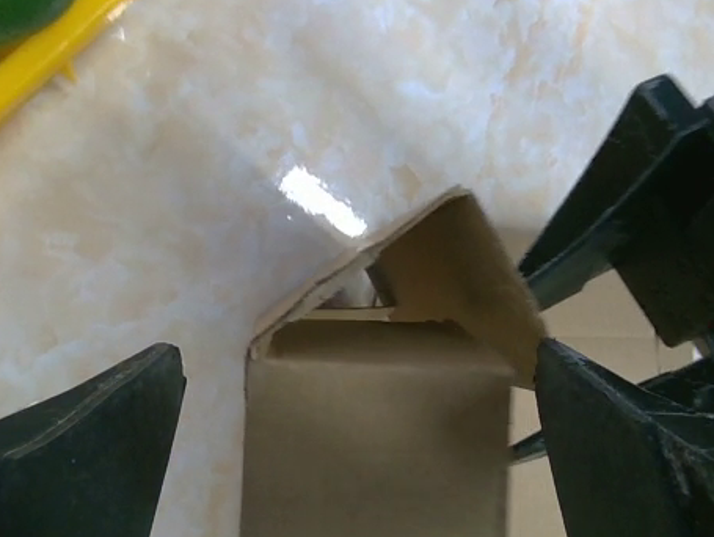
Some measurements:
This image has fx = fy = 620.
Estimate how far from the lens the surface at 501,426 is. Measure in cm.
14.9 centimetres or so.
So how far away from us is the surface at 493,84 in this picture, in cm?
Somewhere near 36.7 centimetres.
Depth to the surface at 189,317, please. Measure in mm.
The depth is 300 millimetres.
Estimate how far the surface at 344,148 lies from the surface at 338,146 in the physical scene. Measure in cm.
About 0.4 centimetres apart.
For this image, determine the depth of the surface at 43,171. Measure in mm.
It's 282 millimetres away.
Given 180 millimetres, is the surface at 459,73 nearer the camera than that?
No
